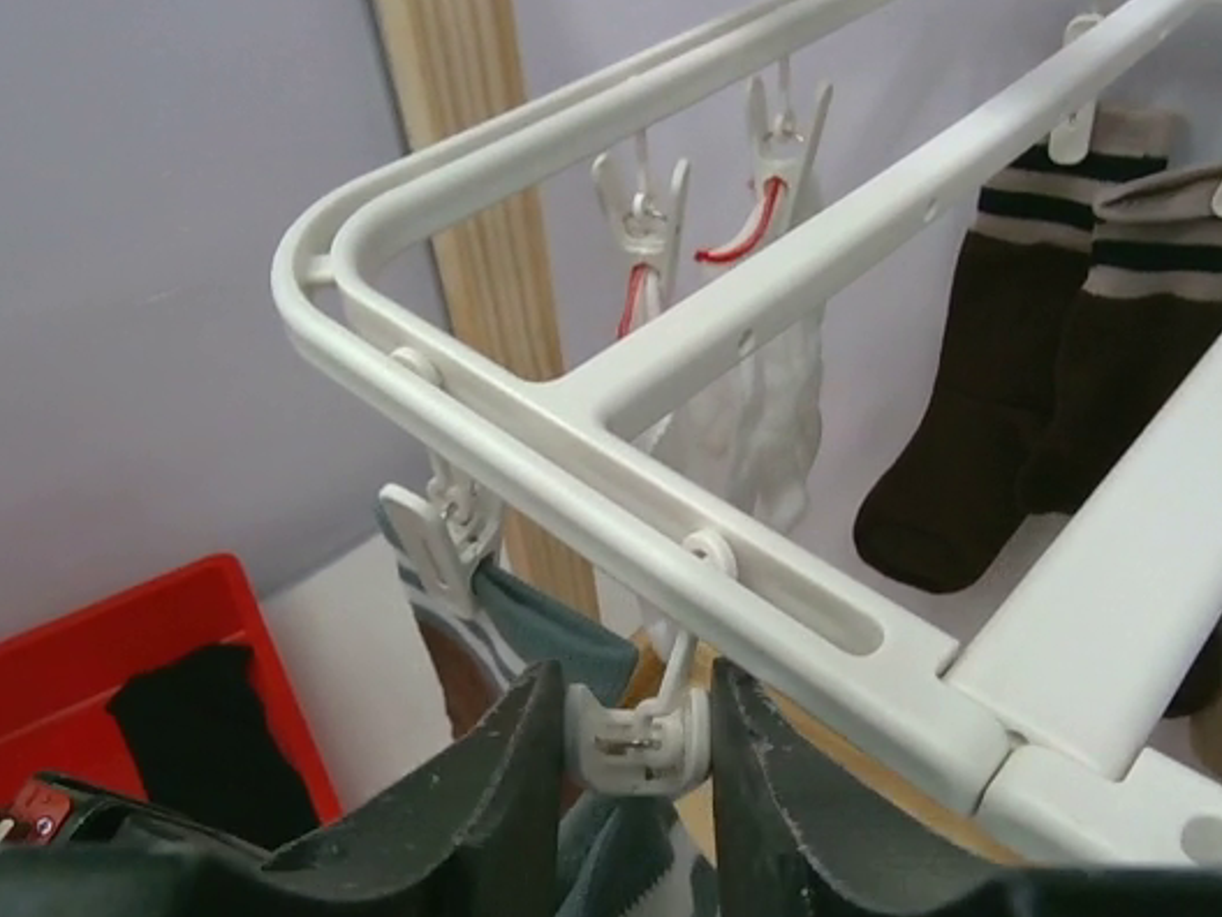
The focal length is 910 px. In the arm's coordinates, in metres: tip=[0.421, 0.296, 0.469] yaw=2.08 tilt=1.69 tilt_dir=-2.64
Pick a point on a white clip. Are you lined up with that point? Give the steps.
White clip: at (644, 739)
Spot straight below the gripper: (639, 679)
Error right in the picture: about 0.001 m
Error up in the picture: about -0.015 m
Picture right, in the arm's axes = (cos(yaw), sin(yaw)) = (cos(2.08), sin(2.08)) = (-0.487, 0.873)
Picture up, in the arm's axes = (-sin(yaw), cos(yaw)) = (-0.873, -0.487)
Move = error right * picture right + error up * picture up = 0.001 * (-0.487, 0.873) + (-0.015) * (-0.873, -0.487) = (0.013, 0.008) m
Goal = tip + move = (0.421, 0.296) + (0.013, 0.008) = (0.434, 0.304) m
Length of the move = sqrt(0.013^2 + 0.008^2) = 0.015 m
Lined up (within 0.02 m)? 0.015 < 0.02, so yes
